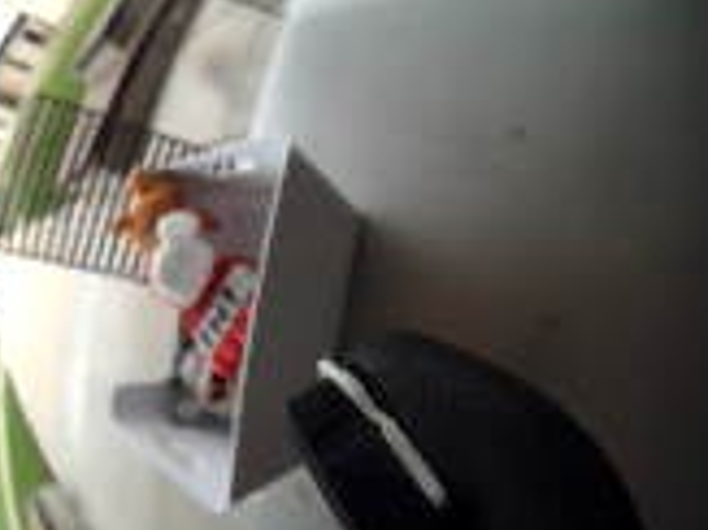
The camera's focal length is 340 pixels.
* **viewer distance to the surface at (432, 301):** 38.4 centimetres
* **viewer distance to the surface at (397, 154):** 45.5 centimetres
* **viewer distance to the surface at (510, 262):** 36.3 centimetres
